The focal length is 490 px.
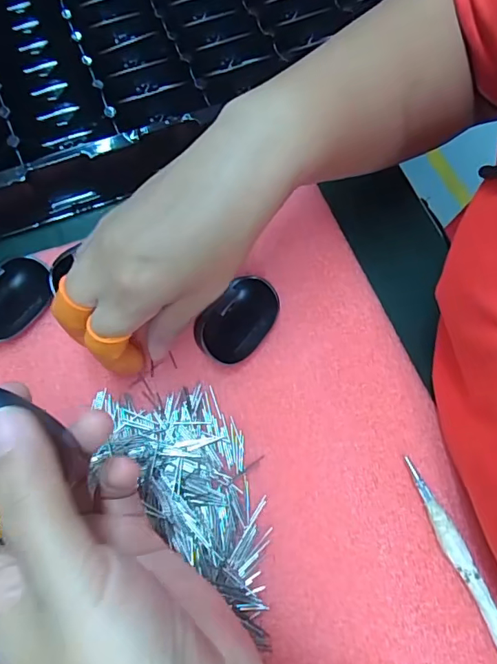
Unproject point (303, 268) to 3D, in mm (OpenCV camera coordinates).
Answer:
(37, -42, 331)

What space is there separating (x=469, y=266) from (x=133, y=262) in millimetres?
154

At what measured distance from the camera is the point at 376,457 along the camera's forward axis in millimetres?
279

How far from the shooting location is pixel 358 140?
0.259m

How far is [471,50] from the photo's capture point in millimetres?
279

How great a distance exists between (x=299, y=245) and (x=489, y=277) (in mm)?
148

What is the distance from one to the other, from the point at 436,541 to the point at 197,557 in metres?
0.123

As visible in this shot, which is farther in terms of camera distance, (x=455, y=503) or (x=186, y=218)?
(x=455, y=503)

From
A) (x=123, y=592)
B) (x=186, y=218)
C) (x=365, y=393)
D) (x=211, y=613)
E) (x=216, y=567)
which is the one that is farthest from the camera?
(x=365, y=393)

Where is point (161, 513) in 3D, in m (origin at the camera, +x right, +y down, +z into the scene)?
(-0.046, 0.096, 0.263)

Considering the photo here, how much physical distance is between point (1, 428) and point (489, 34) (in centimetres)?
29.5

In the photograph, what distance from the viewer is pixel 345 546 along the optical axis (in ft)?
0.854

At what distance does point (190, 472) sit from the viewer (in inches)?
10.73

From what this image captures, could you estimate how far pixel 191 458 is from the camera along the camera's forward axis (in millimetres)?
276

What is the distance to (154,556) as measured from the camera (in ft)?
0.649

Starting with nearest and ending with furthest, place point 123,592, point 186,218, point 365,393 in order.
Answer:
point 123,592
point 186,218
point 365,393

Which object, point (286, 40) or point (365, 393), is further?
point (286, 40)

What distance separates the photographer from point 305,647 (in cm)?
24.3

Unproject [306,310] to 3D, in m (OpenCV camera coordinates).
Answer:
(0.037, -0.014, 0.319)

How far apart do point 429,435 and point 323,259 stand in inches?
5.11

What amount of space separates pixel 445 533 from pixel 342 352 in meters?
0.111

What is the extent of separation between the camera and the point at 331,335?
1.019 feet

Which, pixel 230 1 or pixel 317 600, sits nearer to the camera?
pixel 317 600
